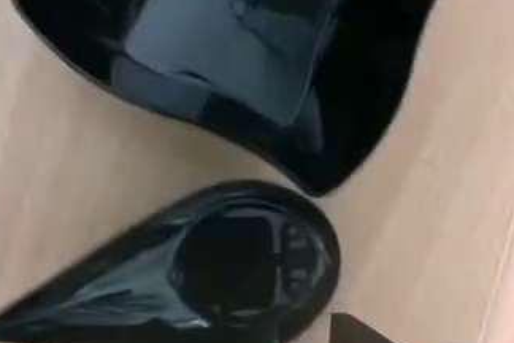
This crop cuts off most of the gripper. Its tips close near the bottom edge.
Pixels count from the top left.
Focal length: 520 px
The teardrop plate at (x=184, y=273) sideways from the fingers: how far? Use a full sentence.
The horizontal offset in the image from the tool tip to the teardrop plate at (x=184, y=273) is 0.031m to the left.

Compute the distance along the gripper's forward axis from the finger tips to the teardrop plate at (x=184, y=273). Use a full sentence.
Moving straight along its axis, the tool tip reaches the level of the teardrop plate at (x=184, y=273) after 0.033m.

